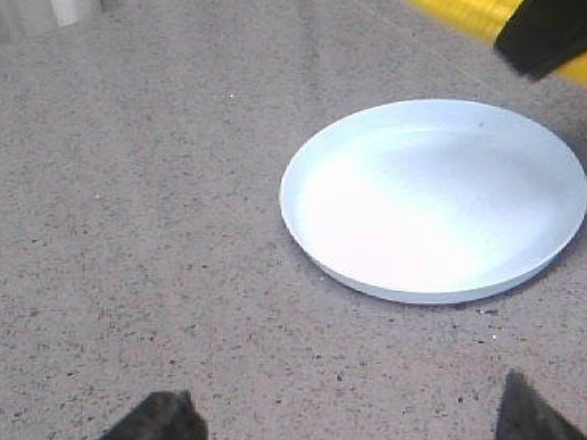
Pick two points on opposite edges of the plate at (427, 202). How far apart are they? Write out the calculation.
True size ~ 17.9 cm
Opposite edges: (280, 201), (586, 201)
Size in the image = 586 - 280 = 306 px
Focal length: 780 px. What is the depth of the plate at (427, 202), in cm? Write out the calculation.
Distance from the camera = focal length * true size / size in the image = 780 * 17.9 / 306 = 45.6 cm
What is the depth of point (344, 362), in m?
0.401
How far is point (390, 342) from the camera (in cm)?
40.9
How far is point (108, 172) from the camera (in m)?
0.535
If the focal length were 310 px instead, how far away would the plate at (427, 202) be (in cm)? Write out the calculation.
Distance from the camera = focal length * true size / size in the image = 310 * 17.9 / 306 = 18.1 cm
